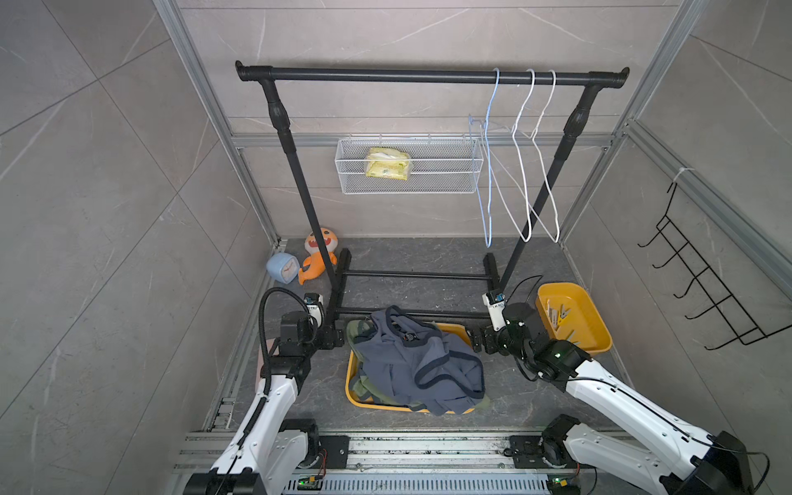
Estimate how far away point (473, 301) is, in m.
1.040
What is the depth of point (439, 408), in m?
0.716
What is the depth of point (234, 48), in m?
0.766
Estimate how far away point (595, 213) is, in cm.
108.3
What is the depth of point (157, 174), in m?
0.690
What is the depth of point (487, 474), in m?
0.725
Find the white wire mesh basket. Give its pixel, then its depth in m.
(373, 166), 0.882 m
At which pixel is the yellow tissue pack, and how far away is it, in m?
(382, 162), 0.879 m
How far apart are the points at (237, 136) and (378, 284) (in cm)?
64.9
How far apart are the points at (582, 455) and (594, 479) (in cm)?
17.3
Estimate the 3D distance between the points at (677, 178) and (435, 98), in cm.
63.6
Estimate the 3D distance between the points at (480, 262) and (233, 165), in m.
0.923
